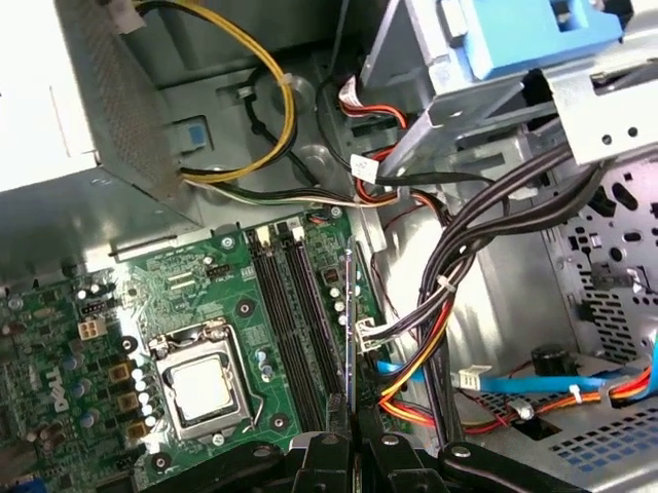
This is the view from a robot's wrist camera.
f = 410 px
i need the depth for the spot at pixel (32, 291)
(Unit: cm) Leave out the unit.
24.8
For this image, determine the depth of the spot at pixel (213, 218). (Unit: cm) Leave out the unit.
27.2
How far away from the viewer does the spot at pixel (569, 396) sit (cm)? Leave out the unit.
21.6
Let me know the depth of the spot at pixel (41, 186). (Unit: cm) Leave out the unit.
12.2
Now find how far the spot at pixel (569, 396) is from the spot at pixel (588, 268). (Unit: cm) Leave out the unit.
10.7
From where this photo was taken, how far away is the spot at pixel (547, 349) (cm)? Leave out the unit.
26.1
